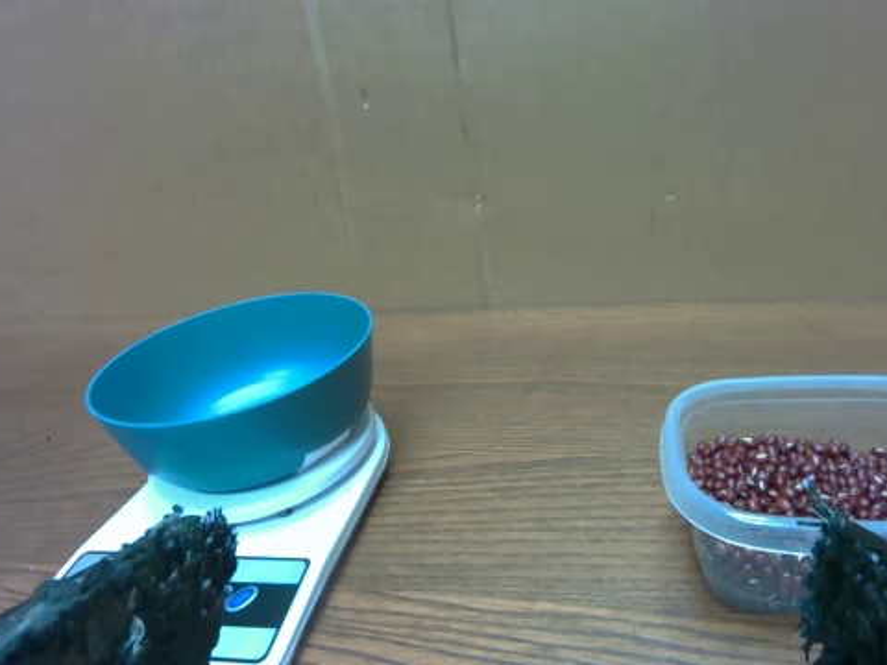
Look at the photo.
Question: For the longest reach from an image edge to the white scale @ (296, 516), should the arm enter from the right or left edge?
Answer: right

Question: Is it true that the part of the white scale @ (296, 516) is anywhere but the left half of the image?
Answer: no

